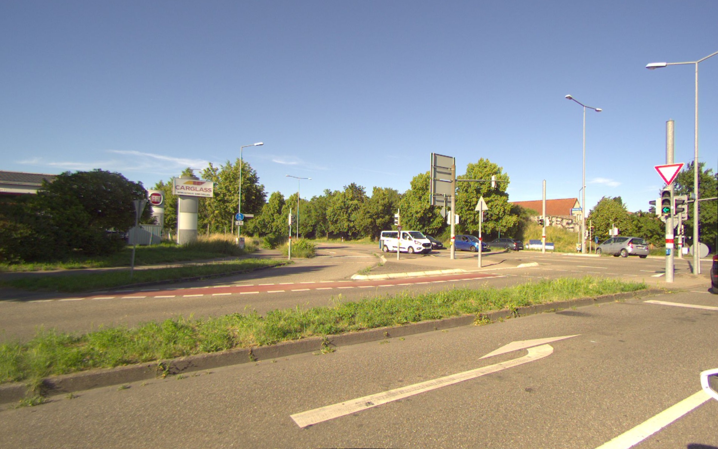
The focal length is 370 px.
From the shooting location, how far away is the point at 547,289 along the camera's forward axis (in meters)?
9.08

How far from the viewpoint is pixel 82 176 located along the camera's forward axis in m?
20.5

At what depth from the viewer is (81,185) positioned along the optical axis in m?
19.5

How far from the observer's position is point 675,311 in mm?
7469

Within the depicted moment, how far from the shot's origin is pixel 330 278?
1330 cm

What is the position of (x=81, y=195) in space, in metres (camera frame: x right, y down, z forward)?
(-15.38, -1.66, 20.19)

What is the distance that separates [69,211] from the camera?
56.3 feet

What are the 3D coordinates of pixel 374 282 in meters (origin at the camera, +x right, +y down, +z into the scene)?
(0.42, 1.79, 12.46)

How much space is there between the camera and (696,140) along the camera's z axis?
1253 cm

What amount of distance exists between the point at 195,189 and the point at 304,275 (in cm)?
2301

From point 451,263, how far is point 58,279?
1669 centimetres

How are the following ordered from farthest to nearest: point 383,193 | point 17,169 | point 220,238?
point 383,193 > point 17,169 > point 220,238

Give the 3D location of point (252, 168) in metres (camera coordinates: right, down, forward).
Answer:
(-10.60, -5.50, 35.93)

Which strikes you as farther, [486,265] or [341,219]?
[341,219]

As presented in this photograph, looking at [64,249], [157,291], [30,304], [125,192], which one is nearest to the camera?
[30,304]

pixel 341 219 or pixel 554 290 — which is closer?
pixel 554 290

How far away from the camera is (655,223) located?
190 ft

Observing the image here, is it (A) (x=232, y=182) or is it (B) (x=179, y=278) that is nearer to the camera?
(B) (x=179, y=278)

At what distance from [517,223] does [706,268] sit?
47.9m

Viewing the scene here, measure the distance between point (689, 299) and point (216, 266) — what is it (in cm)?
1593

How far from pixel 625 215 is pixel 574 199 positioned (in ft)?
63.4

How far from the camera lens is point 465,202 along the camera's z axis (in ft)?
173

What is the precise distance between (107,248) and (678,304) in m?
22.7
